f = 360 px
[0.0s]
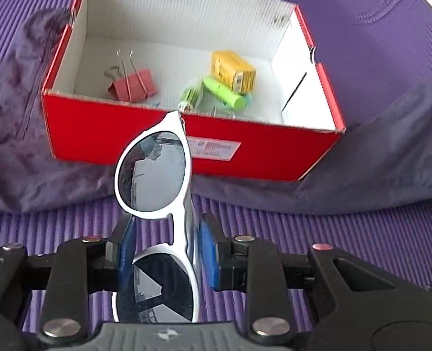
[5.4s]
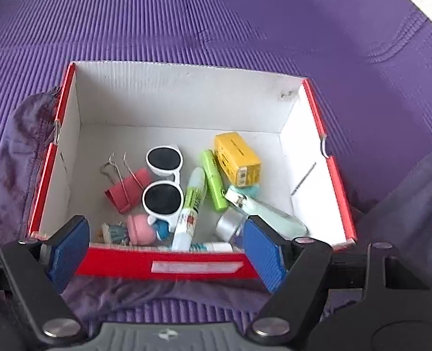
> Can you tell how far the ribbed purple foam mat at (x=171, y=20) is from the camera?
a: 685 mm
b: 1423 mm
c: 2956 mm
a: 685 mm
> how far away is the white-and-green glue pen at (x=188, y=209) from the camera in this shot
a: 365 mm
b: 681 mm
a: 365 mm
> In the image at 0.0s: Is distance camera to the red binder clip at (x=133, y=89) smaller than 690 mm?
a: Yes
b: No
a: Yes
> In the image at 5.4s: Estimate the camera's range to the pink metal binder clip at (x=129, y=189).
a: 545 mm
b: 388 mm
b: 388 mm
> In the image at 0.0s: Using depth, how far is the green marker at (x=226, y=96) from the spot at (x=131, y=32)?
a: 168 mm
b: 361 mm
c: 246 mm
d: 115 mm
a: 168 mm
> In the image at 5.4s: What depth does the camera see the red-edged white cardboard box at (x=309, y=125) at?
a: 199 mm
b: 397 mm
b: 397 mm
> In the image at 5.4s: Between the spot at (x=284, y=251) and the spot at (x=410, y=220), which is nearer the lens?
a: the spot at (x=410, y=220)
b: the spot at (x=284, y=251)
b: the spot at (x=284, y=251)
